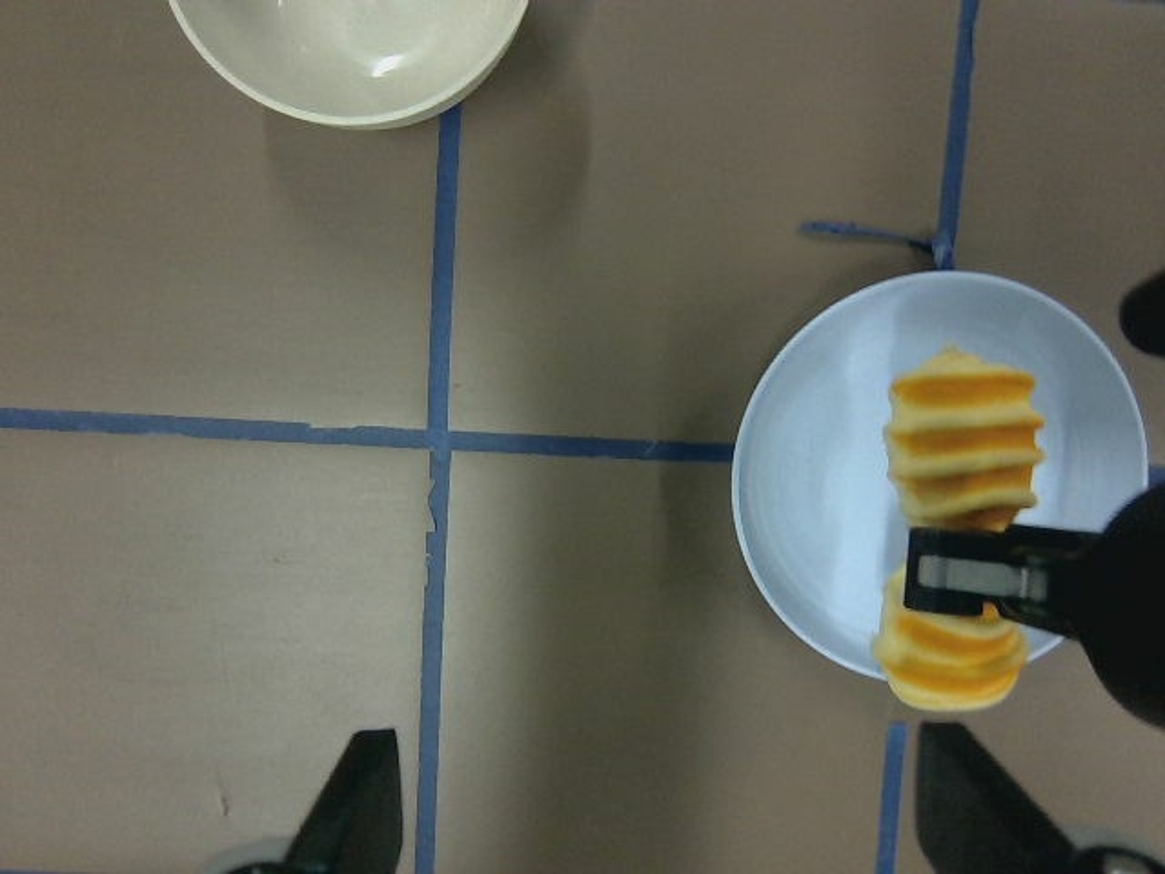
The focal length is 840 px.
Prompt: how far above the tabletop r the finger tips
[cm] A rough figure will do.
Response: 27 centimetres

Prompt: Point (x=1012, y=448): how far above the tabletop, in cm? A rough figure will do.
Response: 11 centimetres

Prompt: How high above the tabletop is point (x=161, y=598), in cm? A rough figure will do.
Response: 0 centimetres

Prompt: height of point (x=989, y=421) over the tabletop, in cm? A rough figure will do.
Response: 11 centimetres

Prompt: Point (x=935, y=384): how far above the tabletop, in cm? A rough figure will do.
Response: 10 centimetres

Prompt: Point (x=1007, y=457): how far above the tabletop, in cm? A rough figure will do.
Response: 11 centimetres

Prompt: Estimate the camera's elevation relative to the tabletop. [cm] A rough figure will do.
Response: 42 centimetres

